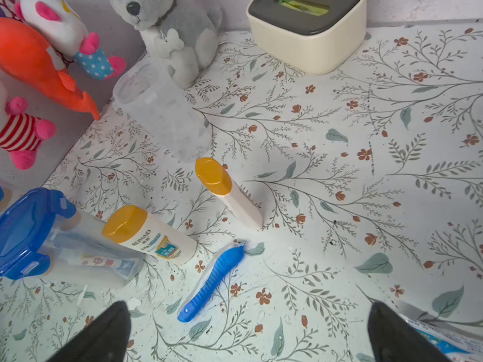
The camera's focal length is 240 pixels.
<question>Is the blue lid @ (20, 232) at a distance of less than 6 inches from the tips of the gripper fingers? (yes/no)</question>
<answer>no</answer>
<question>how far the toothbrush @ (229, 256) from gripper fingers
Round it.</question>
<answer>Something like 8 inches.</answer>
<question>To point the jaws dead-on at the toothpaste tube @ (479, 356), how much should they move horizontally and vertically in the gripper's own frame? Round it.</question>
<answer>The gripper should go 7 inches to the right and 4 inches down.</answer>
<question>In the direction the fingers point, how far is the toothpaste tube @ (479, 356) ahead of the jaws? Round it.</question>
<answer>Roughly 2 inches ahead of the tips.</answer>
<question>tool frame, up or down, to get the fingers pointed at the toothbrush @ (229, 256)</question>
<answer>In the gripper's own frame, pointing straight at the toothbrush @ (229, 256) requires the gripper to move down.</answer>
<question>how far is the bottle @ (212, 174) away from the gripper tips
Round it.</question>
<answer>6 inches.</answer>
